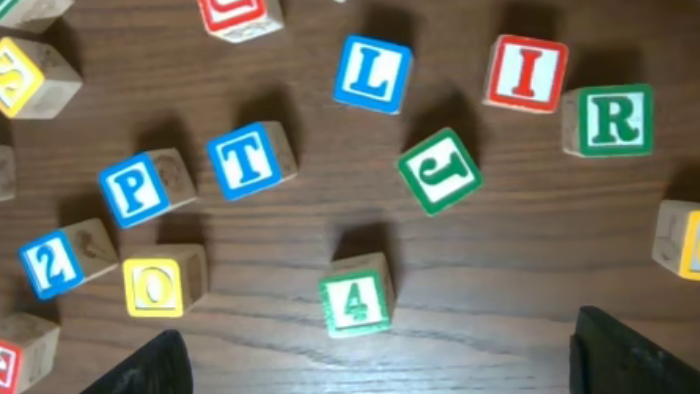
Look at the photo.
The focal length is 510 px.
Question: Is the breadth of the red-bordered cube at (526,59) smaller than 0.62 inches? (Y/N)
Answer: N

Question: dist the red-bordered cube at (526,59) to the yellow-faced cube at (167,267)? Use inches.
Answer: Estimated: 7.7 inches.

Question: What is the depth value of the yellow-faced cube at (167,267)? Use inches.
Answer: Around 9.9 inches.

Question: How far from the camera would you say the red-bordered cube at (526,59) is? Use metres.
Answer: Its depth is about 0.219 metres.

